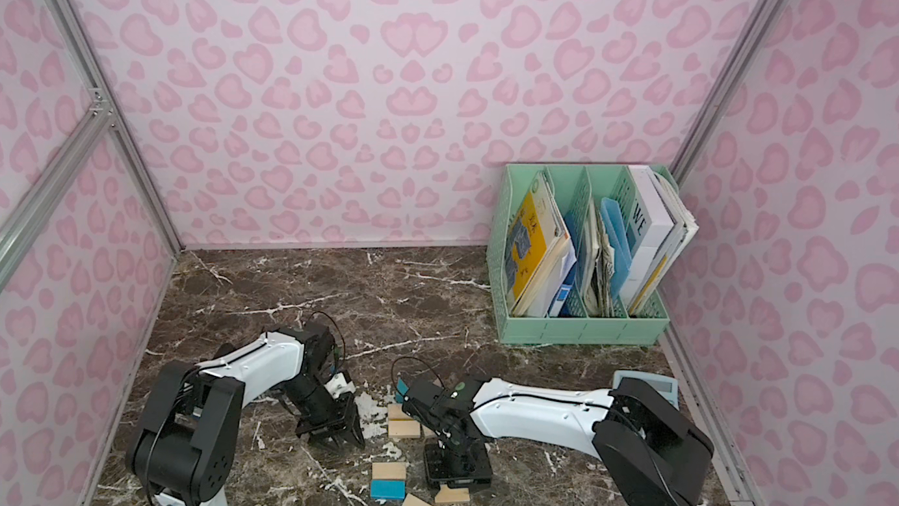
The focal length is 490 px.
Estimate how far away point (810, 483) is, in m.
0.79
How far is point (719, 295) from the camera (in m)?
1.01
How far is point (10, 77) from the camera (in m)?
0.74
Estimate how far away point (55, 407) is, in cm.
84.6
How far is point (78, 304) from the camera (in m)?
0.91
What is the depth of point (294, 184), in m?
1.14
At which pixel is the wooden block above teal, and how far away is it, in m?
(381, 471), 0.868 m
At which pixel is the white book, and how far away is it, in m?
(660, 227), 0.901 m
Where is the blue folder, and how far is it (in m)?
(617, 235), 0.904 m
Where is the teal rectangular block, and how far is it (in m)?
(379, 488), 0.855 m
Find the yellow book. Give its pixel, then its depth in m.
(537, 234), 0.971 m
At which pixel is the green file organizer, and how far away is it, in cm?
(584, 252), 94.0 cm
